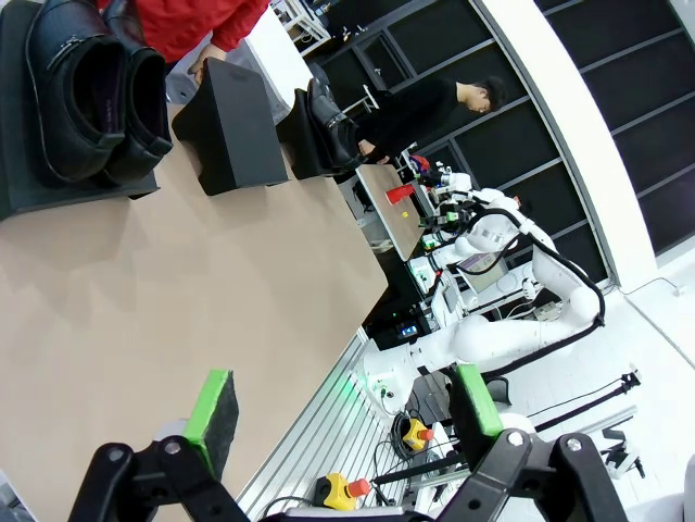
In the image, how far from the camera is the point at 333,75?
4.713 m

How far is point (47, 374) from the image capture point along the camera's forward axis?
0.936 feet

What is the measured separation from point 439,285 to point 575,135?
2.645 metres

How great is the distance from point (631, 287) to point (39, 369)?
15.504 ft

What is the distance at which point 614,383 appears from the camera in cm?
236.9

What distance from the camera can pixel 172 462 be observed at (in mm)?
87

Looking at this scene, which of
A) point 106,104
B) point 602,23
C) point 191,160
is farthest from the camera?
point 602,23

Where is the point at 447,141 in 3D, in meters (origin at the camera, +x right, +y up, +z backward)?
(1.180, 1.458, -4.339)

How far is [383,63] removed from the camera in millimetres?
4417

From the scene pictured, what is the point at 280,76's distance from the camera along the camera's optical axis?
129.9 centimetres

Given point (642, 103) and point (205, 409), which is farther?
point (642, 103)

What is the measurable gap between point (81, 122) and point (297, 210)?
674 millimetres

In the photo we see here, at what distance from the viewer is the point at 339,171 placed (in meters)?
1.142

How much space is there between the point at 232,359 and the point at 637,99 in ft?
15.602

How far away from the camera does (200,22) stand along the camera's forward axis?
27.69 inches

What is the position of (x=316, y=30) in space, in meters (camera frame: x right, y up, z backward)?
(-0.310, 2.415, -3.531)

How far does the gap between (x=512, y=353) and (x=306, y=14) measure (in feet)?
11.809

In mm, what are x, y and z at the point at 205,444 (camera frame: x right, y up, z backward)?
(-40, -50, -99)

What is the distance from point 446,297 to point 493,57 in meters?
3.076

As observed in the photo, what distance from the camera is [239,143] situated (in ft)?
2.134

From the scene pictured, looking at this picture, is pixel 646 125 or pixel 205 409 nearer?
pixel 205 409

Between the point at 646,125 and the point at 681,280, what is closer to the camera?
the point at 681,280

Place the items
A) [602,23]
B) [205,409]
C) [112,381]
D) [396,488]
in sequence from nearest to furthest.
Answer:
[205,409], [112,381], [396,488], [602,23]
